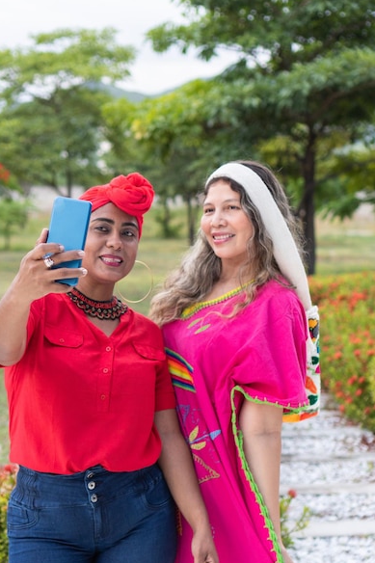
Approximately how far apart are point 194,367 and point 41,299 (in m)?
0.47

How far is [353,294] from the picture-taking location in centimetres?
797

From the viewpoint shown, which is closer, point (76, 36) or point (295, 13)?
point (295, 13)

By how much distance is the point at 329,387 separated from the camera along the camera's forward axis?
6642mm

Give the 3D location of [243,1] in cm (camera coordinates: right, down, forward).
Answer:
(99, -497, 1267)

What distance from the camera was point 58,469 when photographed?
170 cm

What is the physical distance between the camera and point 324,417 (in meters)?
6.00

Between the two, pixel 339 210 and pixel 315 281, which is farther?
pixel 339 210

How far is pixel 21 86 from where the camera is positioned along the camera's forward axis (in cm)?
2446

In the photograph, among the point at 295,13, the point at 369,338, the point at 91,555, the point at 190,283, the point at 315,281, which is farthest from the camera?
the point at 295,13

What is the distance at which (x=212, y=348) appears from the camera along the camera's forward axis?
6.46ft

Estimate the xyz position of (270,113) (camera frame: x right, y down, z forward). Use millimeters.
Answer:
(1506, -3056, 12982)

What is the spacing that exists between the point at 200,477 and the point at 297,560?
1558 millimetres

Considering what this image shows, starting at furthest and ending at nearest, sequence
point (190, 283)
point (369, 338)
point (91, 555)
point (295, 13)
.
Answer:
point (295, 13) → point (369, 338) → point (190, 283) → point (91, 555)

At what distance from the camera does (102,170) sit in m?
25.1

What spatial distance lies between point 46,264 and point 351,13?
493 inches

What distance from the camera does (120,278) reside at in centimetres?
189

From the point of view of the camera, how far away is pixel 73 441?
5.67 ft

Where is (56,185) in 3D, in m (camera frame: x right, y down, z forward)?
(-4.65, -3.40, 25.37)

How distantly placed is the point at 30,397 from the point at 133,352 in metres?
0.29

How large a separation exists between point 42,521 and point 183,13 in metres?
12.6

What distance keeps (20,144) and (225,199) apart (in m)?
21.7

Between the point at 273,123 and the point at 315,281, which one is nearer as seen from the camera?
the point at 315,281
